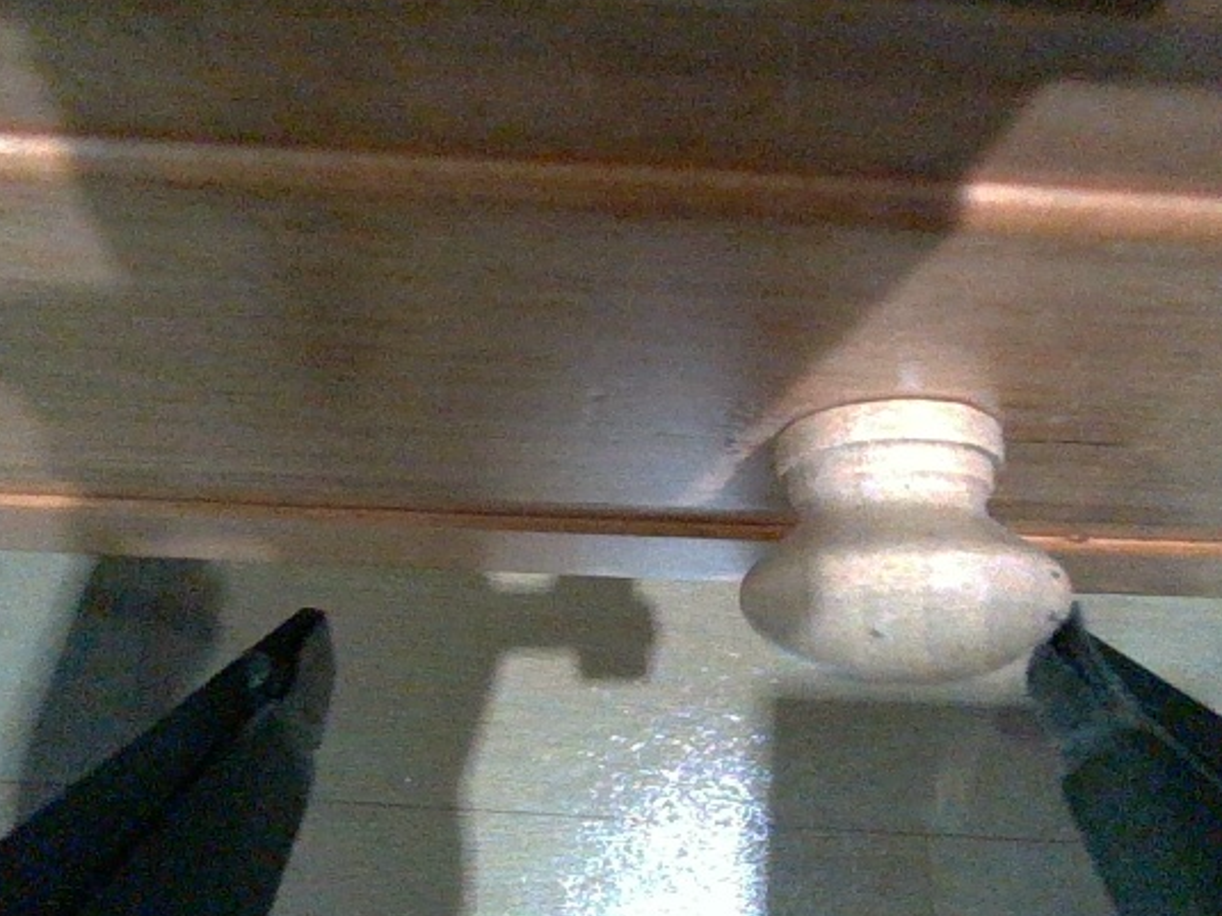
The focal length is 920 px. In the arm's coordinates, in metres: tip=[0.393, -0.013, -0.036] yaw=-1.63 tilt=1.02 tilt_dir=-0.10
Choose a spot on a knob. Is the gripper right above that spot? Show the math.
Knob: pixel (905, 544)
Where the gripper would land: (540, 877)
Error right in the picture ≈ 0.017 m
Error up in the picture ≈ 0.003 m
Picture right, in the arm's axes = (cos(yaw), sin(yaw)) = (cos(-1.63), sin(-1.63)) = (-0.059, -0.998)
Picture up, in the arm's axes = (-sin(yaw), cos(yaw)) = (0.998, -0.059)
Move = error right × picture right + error up × picture up = 0.017 × (-0.059, -0.998) + 0.003 × (0.998, -0.059) = (0.002, -0.017) m
New position = tip + move = (0.393, -0.013) + (0.002, -0.017) = (0.395, -0.030) m
Length of the move = √(0.002² + (-0.017)²) = 0.017 m
Lined up (within 0.02 m)? 0.017 < 0.02, so yes
